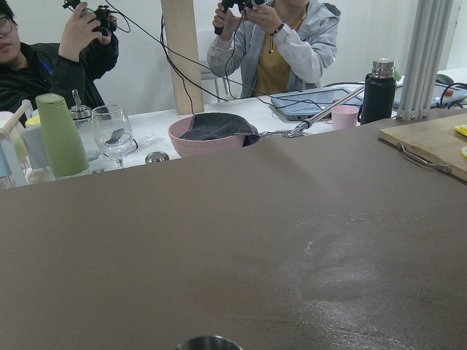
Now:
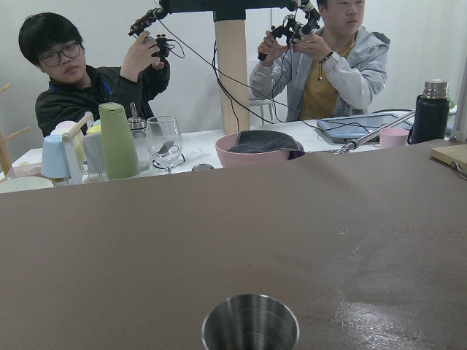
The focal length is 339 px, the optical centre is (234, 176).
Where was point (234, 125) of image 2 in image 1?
[187, 104]
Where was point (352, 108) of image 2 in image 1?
[305, 82]
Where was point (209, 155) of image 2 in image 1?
[163, 140]
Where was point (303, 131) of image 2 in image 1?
[258, 109]
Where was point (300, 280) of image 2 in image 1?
[258, 281]
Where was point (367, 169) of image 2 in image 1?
[320, 154]
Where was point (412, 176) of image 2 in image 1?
[362, 160]
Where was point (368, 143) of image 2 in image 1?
[321, 120]
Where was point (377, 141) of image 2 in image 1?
[329, 118]
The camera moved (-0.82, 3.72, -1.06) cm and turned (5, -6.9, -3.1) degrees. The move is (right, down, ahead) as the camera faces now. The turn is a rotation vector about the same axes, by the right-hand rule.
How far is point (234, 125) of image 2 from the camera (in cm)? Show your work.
In image 1: (187, 104)
Lens distortion: small
Corrected for the turn = (187, 104) rotated by (-5, 6.9, 3.1) degrees = (232, 134)
Parallax in y = 134 − 125 = 9 px, too small to triangulate
Depth ≈ 126.3 cm
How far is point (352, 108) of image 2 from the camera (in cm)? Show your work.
In image 1: (305, 82)
Lens distortion: small
Corrected for the turn = (305, 82) rotated by (-5, 6.9, 3.1) degrees = (351, 116)
Parallax in y = 116 − 108 = 8 px, too small to triangulate
Depth ≈ 146.3 cm
